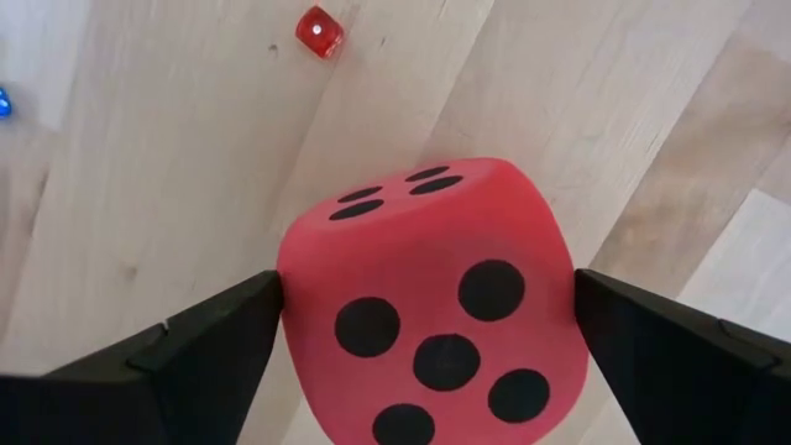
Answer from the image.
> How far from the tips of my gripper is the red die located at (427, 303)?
9 millimeters
